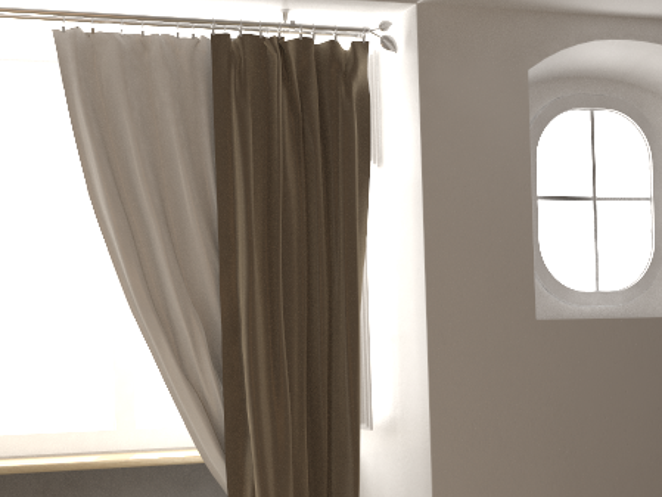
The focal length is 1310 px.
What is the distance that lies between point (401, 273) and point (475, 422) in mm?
572

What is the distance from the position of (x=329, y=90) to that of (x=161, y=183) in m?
0.65

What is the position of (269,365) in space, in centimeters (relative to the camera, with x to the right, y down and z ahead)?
(-20, 38, 422)

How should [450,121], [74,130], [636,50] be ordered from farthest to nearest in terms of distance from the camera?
[636,50]
[450,121]
[74,130]

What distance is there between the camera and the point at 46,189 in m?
4.93

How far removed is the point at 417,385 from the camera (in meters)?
4.41

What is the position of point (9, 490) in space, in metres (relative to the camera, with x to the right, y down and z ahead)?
(-1.17, 0.88, 4.67)

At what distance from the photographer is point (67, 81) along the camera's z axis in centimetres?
417

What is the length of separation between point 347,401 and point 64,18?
5.00ft

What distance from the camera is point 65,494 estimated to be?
4737 mm

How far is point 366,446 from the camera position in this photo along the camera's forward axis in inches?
189

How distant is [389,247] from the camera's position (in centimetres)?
463

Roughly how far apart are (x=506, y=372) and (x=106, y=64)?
5.48 ft

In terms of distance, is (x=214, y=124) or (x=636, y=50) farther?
(x=636, y=50)

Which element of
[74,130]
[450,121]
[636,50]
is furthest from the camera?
[636,50]

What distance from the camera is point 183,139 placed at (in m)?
4.27

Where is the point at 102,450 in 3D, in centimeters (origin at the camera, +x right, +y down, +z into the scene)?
(-87, 77, 492)

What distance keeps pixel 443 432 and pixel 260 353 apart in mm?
682

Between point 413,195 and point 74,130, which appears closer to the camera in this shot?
point 74,130

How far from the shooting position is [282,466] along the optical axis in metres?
4.16

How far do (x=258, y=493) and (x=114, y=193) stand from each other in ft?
3.47

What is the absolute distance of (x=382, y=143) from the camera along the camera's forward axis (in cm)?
469

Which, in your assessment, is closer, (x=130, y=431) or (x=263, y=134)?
(x=263, y=134)
